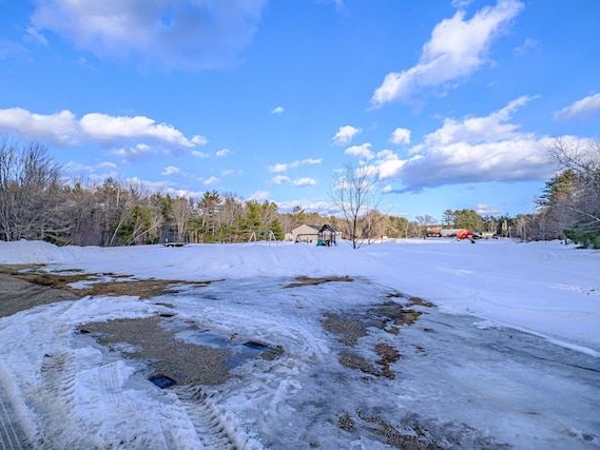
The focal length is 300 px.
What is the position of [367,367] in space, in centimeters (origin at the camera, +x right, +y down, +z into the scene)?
(70, 149, 320)

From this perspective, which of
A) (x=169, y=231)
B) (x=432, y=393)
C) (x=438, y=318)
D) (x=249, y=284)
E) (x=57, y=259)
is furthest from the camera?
(x=169, y=231)

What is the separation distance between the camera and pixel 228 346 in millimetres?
3709

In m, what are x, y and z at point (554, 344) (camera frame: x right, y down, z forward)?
(3.36, 1.58, 4.14)

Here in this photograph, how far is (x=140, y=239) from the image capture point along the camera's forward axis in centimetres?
3380

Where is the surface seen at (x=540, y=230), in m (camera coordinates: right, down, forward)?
(36.55, 0.85, 47.47)

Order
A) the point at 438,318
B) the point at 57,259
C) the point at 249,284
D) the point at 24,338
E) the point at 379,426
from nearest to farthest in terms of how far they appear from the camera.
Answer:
1. the point at 379,426
2. the point at 24,338
3. the point at 438,318
4. the point at 249,284
5. the point at 57,259

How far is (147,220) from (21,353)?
33873 mm

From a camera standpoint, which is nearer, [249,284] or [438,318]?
[438,318]

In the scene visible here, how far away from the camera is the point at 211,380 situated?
2.76 meters

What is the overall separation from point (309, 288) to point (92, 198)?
107 ft

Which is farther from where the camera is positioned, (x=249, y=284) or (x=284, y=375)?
(x=249, y=284)

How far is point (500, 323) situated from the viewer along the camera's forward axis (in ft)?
16.9

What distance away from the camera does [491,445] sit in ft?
6.52

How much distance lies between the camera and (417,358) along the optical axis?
350cm

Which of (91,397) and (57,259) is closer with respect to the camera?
(91,397)

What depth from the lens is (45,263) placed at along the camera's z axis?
14.0 meters

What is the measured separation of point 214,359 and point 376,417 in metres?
1.81

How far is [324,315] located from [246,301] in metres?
1.82

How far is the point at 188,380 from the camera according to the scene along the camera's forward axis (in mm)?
2753

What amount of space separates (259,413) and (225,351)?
142 cm

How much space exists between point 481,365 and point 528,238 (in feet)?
203

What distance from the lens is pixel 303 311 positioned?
18.5ft
